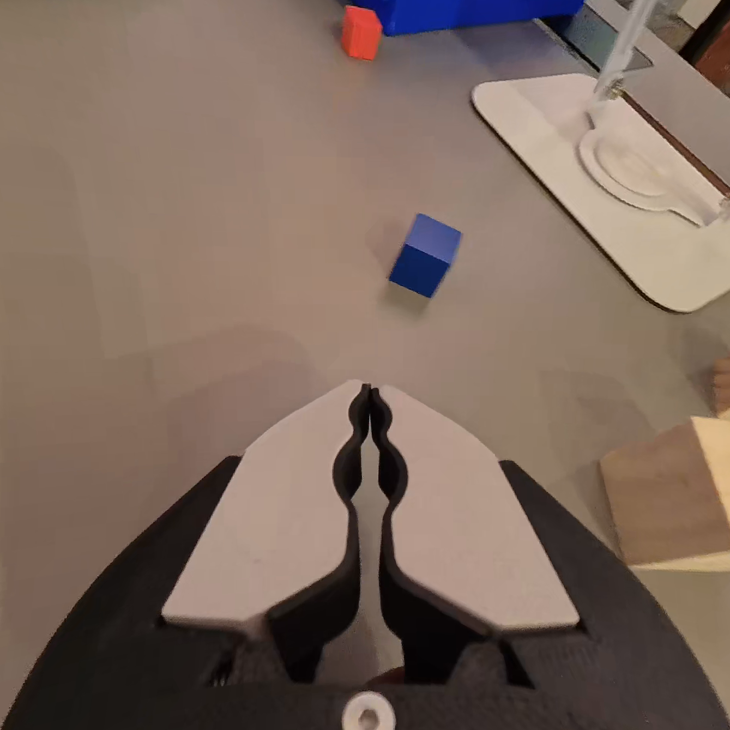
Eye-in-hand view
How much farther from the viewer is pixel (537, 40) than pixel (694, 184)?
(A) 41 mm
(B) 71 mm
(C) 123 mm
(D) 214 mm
B
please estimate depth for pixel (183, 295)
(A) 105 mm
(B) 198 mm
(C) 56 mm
B
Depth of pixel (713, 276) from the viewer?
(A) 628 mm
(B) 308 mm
B
